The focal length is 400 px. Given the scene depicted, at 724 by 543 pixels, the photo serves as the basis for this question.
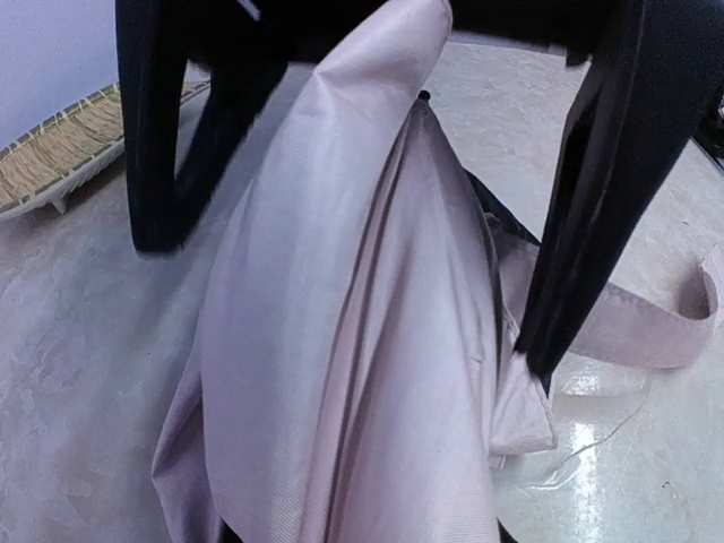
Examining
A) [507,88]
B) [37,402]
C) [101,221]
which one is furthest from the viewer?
[507,88]

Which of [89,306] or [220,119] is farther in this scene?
[89,306]

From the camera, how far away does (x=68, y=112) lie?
28.2 cm

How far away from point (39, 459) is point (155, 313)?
0.083 meters

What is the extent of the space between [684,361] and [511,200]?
0.395 ft

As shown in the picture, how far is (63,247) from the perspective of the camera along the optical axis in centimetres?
19.4

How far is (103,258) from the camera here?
184 mm

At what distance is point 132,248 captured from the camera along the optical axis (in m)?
0.188

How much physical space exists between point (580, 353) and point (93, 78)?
67.1 cm

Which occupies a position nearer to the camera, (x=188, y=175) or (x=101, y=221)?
(x=188, y=175)

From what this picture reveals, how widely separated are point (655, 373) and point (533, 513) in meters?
0.077

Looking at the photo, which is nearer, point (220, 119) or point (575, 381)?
point (220, 119)

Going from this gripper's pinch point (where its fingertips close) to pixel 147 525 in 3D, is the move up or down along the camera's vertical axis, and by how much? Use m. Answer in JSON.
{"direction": "down", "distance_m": 0.030}

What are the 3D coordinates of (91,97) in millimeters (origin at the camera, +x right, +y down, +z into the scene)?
(-261, -167, 296)

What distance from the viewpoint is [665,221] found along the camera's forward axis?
189 mm

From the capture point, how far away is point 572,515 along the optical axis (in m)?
0.095

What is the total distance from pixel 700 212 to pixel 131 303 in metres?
0.335

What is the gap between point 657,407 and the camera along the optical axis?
4.55 inches

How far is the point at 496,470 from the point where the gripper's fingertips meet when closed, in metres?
0.044

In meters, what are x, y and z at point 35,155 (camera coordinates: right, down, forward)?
(-0.286, -0.102, 0.256)

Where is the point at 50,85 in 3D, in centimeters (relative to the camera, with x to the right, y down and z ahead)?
(-42.3, -25.3, 38.2)

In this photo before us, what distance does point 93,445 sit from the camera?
0.115 metres

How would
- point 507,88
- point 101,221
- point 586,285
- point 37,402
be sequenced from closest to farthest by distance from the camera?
point 586,285
point 37,402
point 101,221
point 507,88

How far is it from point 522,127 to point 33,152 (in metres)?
0.406

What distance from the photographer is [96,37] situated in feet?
1.449

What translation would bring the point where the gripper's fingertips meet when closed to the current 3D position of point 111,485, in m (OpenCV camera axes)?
(-0.088, 0.023, 0.010)

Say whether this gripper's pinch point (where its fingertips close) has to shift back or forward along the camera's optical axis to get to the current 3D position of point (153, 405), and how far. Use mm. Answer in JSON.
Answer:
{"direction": "forward", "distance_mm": 33}
